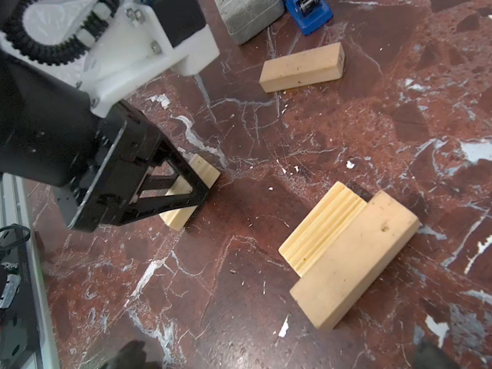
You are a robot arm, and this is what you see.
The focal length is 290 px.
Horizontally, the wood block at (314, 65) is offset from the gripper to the right.
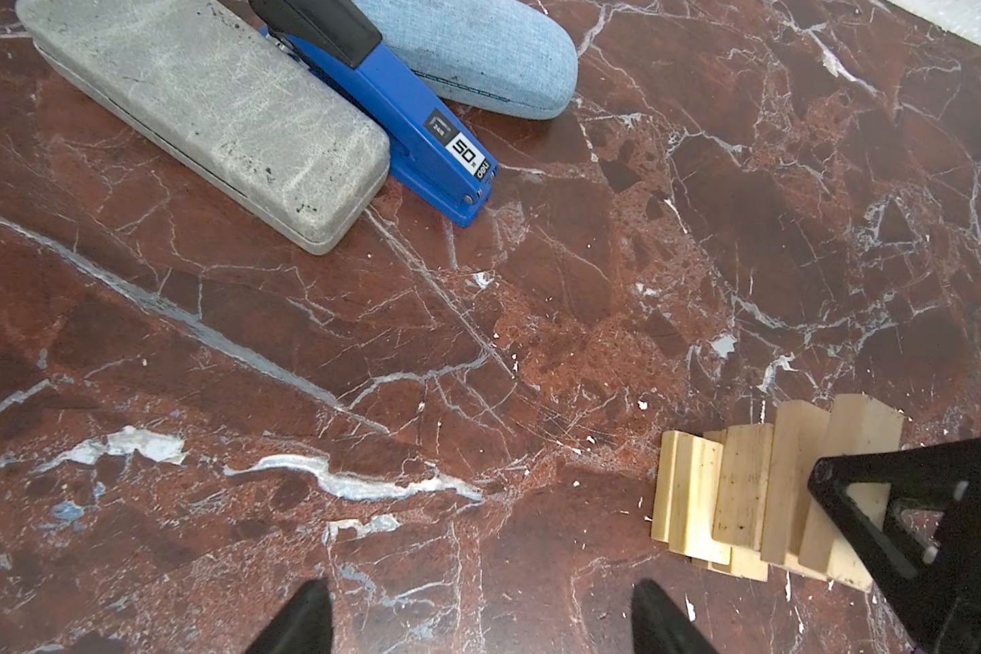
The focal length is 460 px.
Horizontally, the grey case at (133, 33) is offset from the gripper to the left.
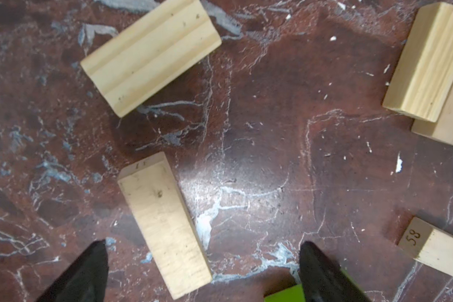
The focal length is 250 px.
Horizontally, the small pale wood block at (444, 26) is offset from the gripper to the right.
